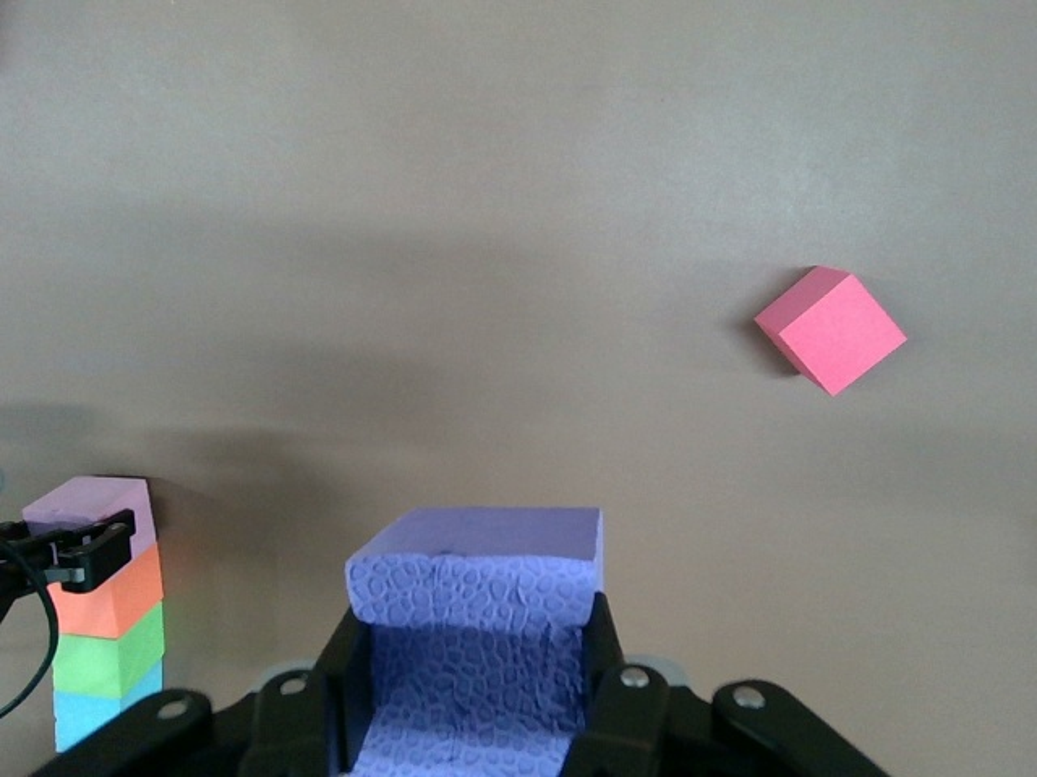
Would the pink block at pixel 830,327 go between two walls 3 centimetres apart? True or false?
False
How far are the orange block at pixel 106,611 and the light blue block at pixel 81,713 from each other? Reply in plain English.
The direct distance between the orange block at pixel 106,611 and the light blue block at pixel 81,713 works out to 104 millimetres.
